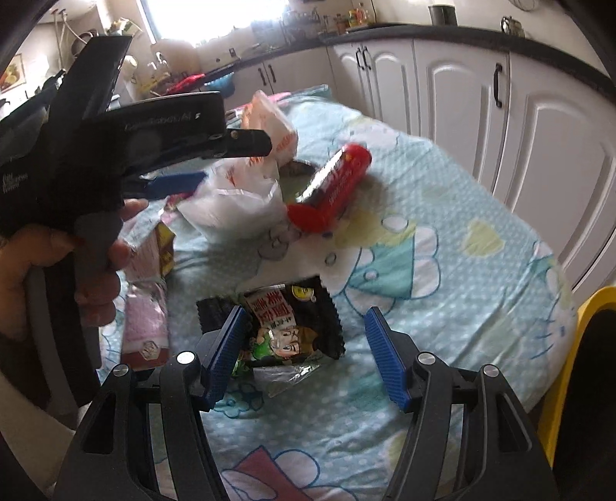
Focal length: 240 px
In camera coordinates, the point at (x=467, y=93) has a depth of 45 cm.
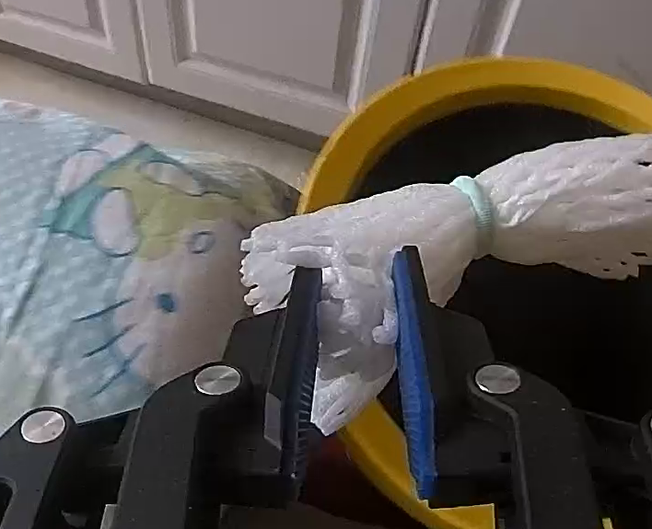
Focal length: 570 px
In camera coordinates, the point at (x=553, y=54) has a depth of 57 cm.
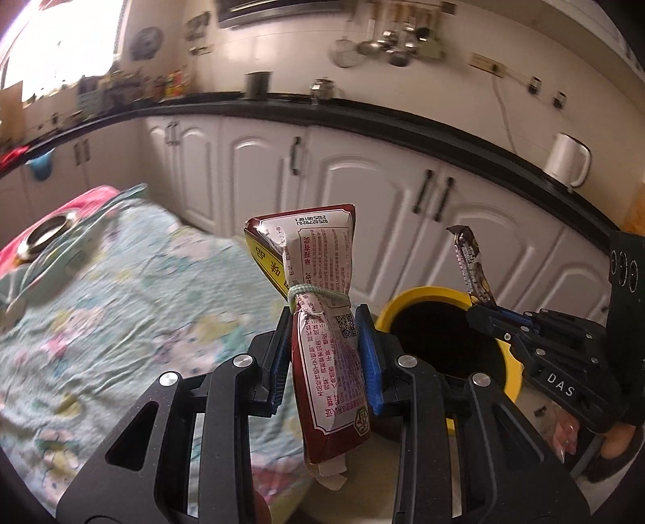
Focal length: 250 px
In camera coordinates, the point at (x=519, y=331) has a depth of 12 cm.
